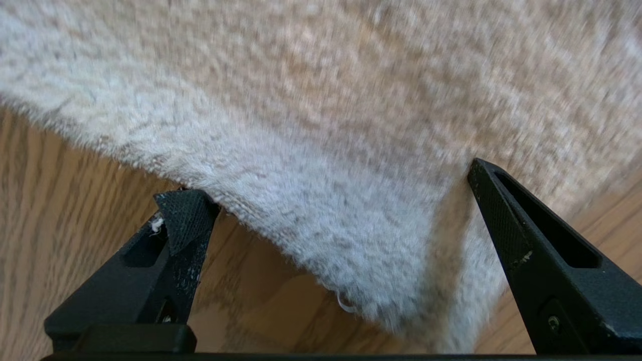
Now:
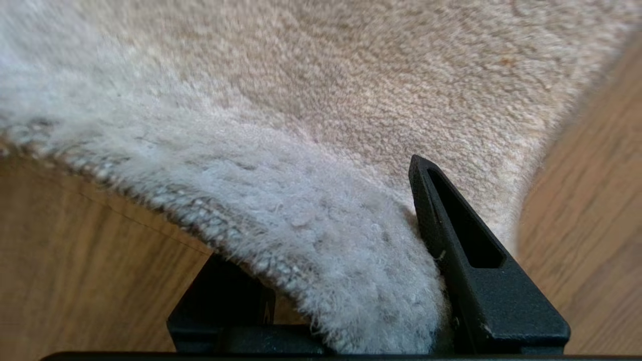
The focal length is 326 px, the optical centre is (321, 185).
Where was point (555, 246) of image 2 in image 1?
out of view
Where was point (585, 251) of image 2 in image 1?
out of view
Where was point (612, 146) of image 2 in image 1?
out of view
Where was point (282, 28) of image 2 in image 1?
out of view
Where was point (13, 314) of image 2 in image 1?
out of view
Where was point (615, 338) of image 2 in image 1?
out of view
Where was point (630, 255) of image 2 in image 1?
out of view
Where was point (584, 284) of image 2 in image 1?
out of view
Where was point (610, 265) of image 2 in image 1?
out of view
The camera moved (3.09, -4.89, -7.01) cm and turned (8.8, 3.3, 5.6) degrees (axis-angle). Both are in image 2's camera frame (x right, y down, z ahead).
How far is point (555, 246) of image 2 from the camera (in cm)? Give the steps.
In image 1: out of view, so can't triangulate
Depth ≈ 20.5 cm
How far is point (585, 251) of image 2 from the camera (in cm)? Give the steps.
In image 1: out of view, so can't triangulate
Depth ≈ 20.6 cm
